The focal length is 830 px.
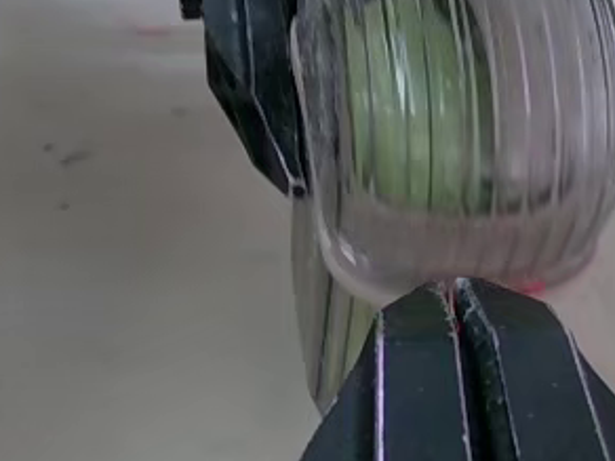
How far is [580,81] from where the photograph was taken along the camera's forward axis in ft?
0.400

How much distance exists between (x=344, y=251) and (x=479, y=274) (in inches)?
0.85

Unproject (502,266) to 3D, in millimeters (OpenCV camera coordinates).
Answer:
(29, 5, 119)

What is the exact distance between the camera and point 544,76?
0.121 metres

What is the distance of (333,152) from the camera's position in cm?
12.7

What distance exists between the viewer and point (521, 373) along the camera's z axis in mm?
69

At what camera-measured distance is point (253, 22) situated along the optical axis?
16.3 centimetres

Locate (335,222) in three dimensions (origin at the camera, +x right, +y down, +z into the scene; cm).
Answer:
(0.5, -0.1, 12.9)

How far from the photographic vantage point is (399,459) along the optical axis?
0.063 meters

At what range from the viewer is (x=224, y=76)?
0.533ft

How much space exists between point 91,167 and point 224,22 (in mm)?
100

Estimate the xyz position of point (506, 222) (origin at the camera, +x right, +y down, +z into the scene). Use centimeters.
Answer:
(3.0, -0.1, 12.2)

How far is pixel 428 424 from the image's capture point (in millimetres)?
66

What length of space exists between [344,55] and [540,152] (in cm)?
3.3

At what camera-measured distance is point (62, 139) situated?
10.31 inches
